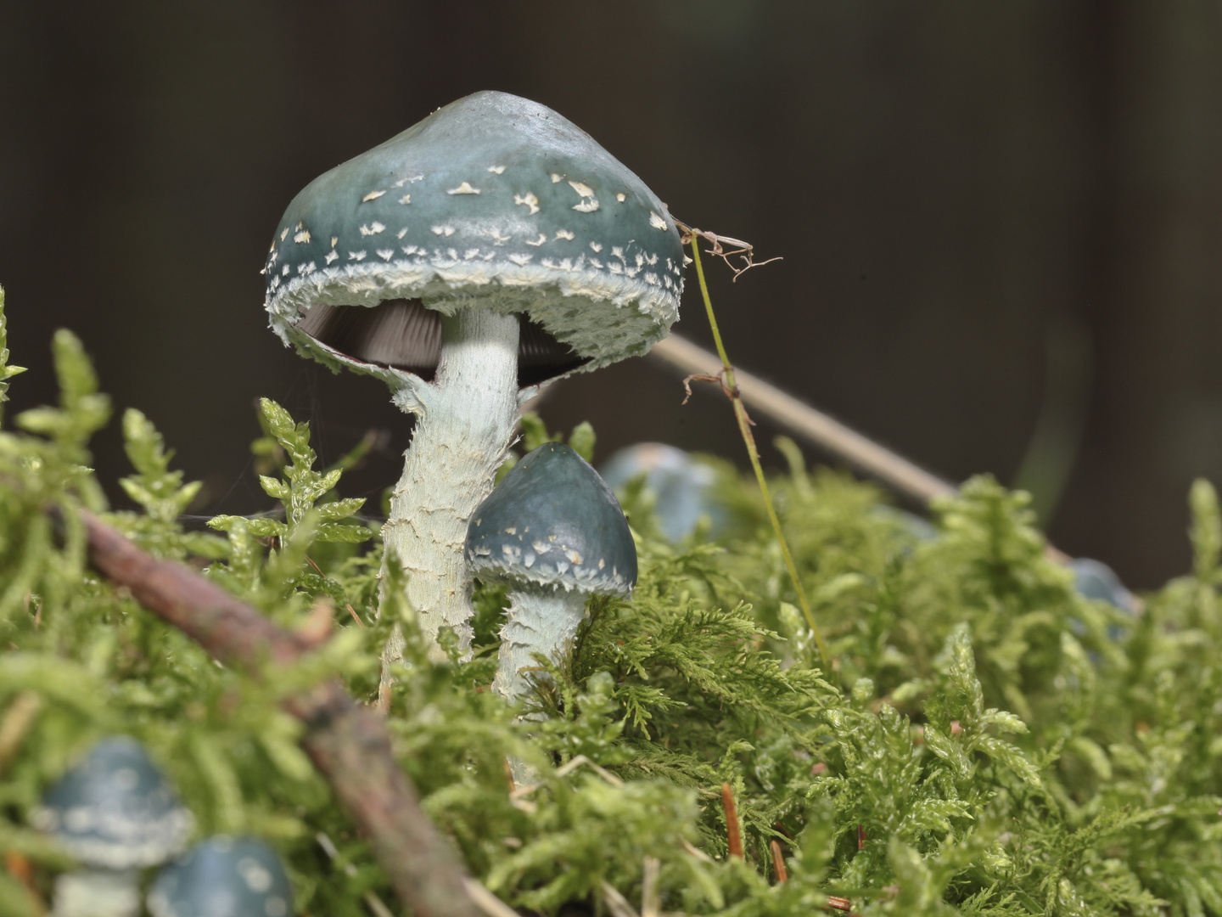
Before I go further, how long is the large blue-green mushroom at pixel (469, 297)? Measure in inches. 2.5
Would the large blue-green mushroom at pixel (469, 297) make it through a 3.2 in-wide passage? yes
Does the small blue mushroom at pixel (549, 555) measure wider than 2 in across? no
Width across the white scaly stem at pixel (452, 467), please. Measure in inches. 0.4
